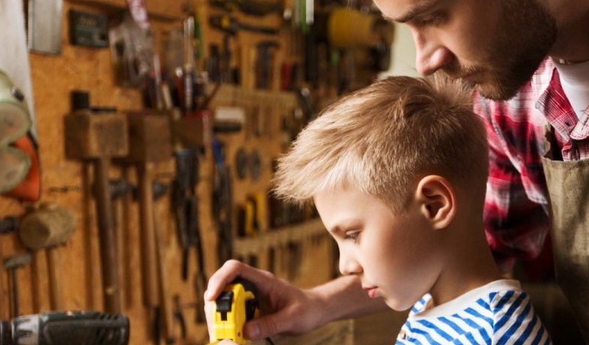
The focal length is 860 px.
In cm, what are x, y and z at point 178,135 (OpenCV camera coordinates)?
(-48, -15, 369)

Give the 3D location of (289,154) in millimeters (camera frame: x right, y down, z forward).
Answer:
(-7, -30, 1482)

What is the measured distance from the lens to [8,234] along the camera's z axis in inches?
111

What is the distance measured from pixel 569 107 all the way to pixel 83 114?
207 cm

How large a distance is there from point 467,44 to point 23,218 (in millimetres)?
2006

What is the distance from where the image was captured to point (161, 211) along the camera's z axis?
3.73 metres

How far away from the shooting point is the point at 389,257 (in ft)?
4.40

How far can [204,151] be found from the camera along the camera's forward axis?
3.90m

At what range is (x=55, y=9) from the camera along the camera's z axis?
2925 millimetres

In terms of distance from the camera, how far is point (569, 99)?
1401 mm

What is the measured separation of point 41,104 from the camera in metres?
2.98

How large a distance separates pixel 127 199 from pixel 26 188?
0.73 meters

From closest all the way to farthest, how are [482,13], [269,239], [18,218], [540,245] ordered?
1. [482,13]
2. [540,245]
3. [18,218]
4. [269,239]

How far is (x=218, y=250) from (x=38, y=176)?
1.53 meters

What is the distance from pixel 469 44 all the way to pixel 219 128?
2.90 m

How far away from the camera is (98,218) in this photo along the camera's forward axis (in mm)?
3285

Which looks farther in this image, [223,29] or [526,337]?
[223,29]

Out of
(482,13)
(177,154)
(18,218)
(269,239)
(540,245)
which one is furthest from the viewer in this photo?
(269,239)

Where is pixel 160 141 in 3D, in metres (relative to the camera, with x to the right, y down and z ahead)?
(-0.52, -0.12, 3.45)

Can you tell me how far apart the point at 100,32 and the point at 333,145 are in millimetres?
2037

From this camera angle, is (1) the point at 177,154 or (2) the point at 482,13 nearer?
(2) the point at 482,13

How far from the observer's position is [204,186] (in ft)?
13.4

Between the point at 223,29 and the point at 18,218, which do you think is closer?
the point at 18,218
